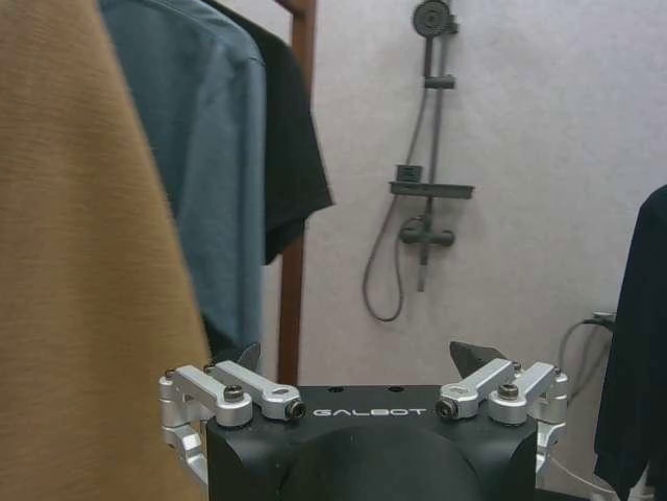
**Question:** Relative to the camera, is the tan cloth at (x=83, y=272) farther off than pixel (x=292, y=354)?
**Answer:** No

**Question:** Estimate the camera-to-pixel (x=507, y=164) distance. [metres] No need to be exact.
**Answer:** ~1.4 m

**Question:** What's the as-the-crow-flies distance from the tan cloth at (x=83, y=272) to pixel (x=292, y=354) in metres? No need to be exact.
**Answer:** ~0.7 m

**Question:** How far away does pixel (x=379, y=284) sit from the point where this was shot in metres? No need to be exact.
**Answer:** ~1.6 m

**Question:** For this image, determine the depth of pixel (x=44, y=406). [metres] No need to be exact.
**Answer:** ~0.2 m

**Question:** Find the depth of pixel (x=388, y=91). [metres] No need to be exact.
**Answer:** ~1.5 m

